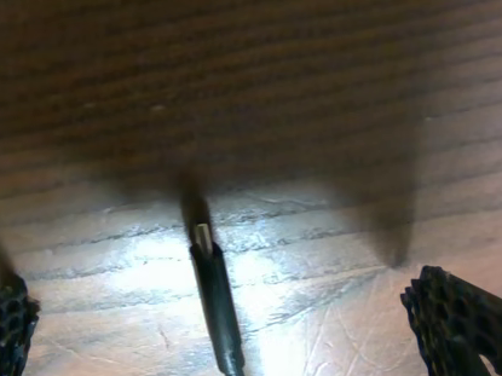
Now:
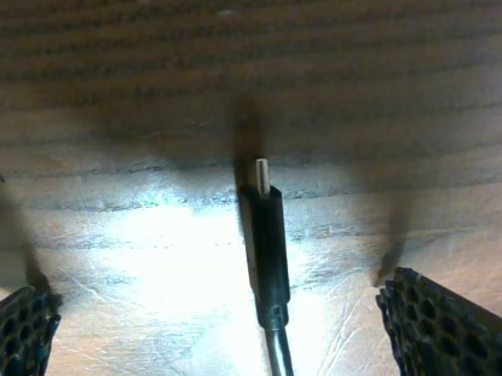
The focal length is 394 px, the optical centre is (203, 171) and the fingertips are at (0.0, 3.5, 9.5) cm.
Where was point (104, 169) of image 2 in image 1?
[70, 242]
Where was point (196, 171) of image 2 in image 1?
[152, 235]
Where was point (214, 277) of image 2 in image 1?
[182, 327]
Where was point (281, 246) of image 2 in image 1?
[225, 298]
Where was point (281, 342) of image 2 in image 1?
out of view
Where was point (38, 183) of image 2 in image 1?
[13, 259]
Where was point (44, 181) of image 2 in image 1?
[18, 257]
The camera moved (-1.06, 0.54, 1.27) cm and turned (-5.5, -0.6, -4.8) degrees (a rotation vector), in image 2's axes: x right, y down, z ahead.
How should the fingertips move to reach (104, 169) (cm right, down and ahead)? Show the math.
Match in image 1: (70, 242)
Lens distortion: small
Without the rotation = (70, 242) rotated by (5.5, 0.6, 4.8) degrees = (72, 192)
Disparity in x = 72 - 104 = -32 px
Pixels from centre = 72 - 203 = -131 px
Depth = (focal length * move right - pixels from centre * move ahead) / disparity = (394 * (-1.06) - (-131) * 1.27) / (-32) = (-417.64 - (-166.37)) / (-32) = -251.27 / (-32) = 7.9 cm
Right of the camera = (x - centre x) * depth / focal length = (104 - 203) * 7.9 / 394 = -2.0 cm
Down from the camera = (y - centre y) * depth / focal length = (169 - 171) * 7.9 / 394 = 0.0 cm
From the fingertips = (right, down, depth) - fingertips = (-2.0, 0.0, 7.9) - (0.0, 3.5, 9.5) = (-2.0, -3.5, -1.6) cm
Between the fingers? no
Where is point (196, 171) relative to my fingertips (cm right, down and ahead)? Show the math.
Match in image 1: (152, 235)
Lens distortion: small
Without the rotation = (152, 235) rotated by (5.5, 0.6, 4.8) degrees = (153, 192)
Disparity in x = 153 - 196 = -43 px
Pixels from centre = 153 - 203 = -50 px
Depth = (focal length * move right - pixels from centre * move ahead) / disparity = (394 * (-1.06) - (-50) * 1.27) / (-43) = (-417.64 - (-63.5)) / (-43) = -354.14 / (-43) = 8.2 cm
Right of the camera = (x - centre x) * depth / focal length = (196 - 203) * 8.2 / 394 = -0.1 cm
Down from the camera = (y - centre y) * depth / focal length = (171 - 171) * 8.2 / 394 = 0.0 cm
From the fingertips = (right, down, depth) - fingertips = (-0.1, 0.0, 8.2) - (0.0, 3.5, 9.5) = (-0.1, -3.5, -1.3) cm
Between the fingers? no
